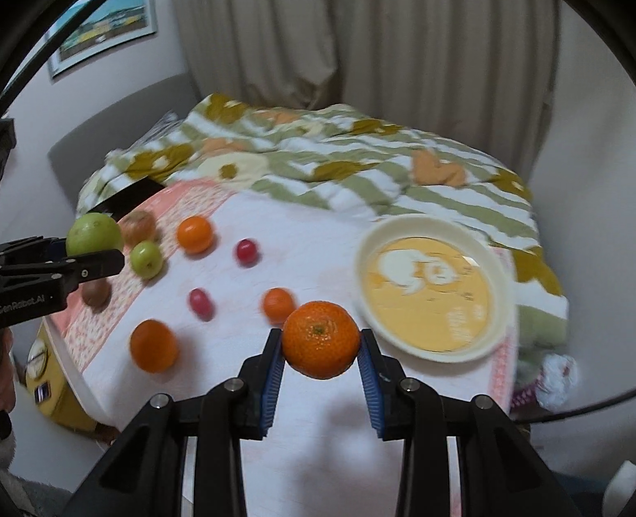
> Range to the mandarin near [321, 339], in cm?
Approximately 9.9 centimeters
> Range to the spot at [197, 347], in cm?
Approximately 24.3 centimeters
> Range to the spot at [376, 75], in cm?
Approximately 106.0 centimeters
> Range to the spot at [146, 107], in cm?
Approximately 106.2 centimeters
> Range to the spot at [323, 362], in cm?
Approximately 9.6 centimeters
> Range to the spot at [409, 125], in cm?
Approximately 120.3 centimeters
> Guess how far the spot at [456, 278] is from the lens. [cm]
Approximately 28.1 centimeters
